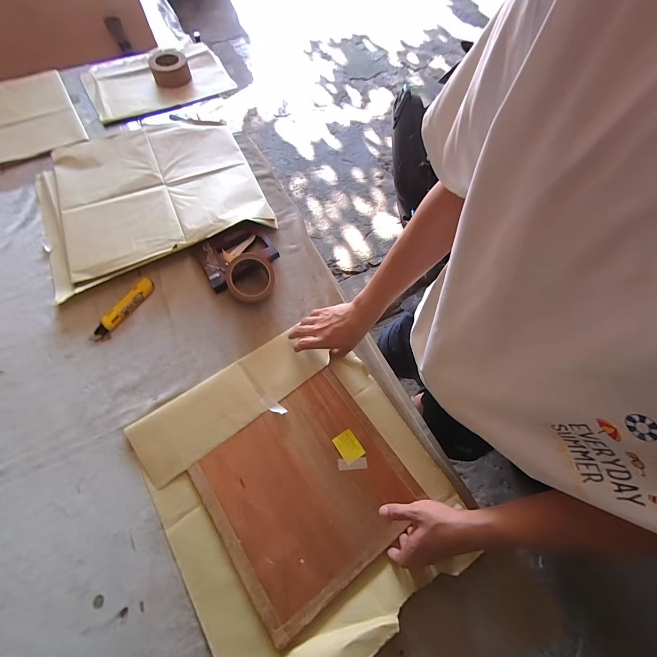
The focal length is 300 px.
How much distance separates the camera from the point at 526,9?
19.0 centimetres

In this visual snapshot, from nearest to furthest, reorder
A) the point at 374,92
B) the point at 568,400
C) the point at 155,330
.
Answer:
the point at 568,400, the point at 155,330, the point at 374,92

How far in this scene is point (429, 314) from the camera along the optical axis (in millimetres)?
480

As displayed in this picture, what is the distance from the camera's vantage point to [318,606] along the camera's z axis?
44.4 cm

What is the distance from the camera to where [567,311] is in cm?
21.9

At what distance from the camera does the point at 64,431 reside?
53.3 centimetres

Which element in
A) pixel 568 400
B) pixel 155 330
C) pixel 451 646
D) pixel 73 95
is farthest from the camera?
pixel 73 95

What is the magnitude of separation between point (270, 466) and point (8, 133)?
1162 mm

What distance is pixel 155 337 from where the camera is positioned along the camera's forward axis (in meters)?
0.609

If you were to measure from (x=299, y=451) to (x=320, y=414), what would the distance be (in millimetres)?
73

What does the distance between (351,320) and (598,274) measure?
1.195ft

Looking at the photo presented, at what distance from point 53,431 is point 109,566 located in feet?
0.804

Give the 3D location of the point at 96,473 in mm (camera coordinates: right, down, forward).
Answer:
(-386, 242, 507)

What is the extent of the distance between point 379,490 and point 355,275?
49.17 inches

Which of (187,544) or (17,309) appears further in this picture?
(17,309)

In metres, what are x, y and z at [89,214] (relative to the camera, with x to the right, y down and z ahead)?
(-0.559, -0.267, 0.712)

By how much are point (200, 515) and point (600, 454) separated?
530 millimetres

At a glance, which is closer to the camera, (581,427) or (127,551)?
(581,427)

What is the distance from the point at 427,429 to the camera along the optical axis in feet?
1.849

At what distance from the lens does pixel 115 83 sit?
970 millimetres

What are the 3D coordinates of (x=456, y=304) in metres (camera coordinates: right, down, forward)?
(0.133, -0.025, 0.316)

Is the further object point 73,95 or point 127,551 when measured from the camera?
point 73,95

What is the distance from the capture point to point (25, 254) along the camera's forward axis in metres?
0.682
